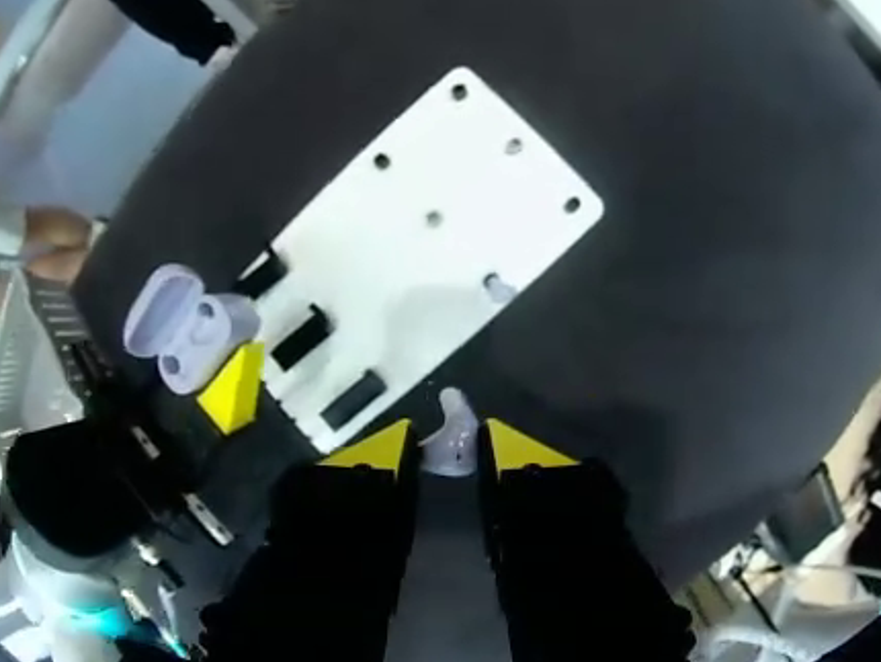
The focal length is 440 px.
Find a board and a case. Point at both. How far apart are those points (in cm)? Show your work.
Board: pixel (435, 244), depth ≈ 31.2 cm
Case: pixel (177, 320), depth ≈ 14.9 cm
Offset in the image plane ≈ 10.3 cm
Depth offset = 31.2 - 14.9 = 16.3 cm
Total distance = sqrt(offset in the image plane^2 + depth offset^2) = sqrt(10.3^2 + 16.3^2) = 19.3 cm
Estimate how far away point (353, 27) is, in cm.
33.0
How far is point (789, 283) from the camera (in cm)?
28.7
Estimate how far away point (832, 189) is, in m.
0.282
